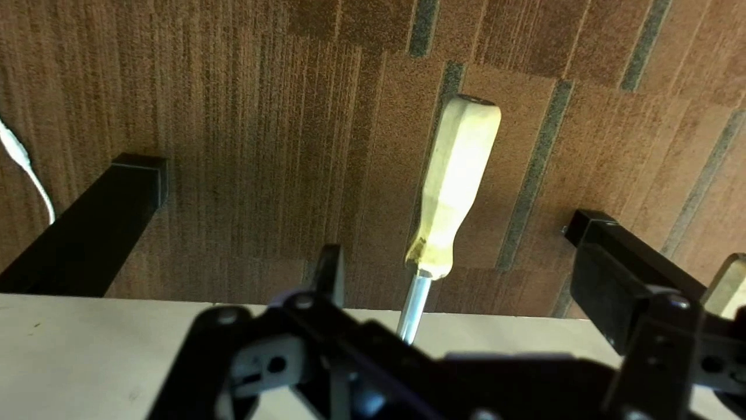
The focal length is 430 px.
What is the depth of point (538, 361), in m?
0.096
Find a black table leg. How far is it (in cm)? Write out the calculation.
Location: (88, 233)
Endpoints: (65, 210), (123, 264)
Span in pixels = √((123 − 65)² + (264 − 210)²) = 79 px
Physical span ≈ 14.3 cm
Depth = focal length × physical span ÷ span in pixels = 430 × 14.3 ÷ 79 = 77.8 cm
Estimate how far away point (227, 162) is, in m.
1.066
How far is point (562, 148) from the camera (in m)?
1.252
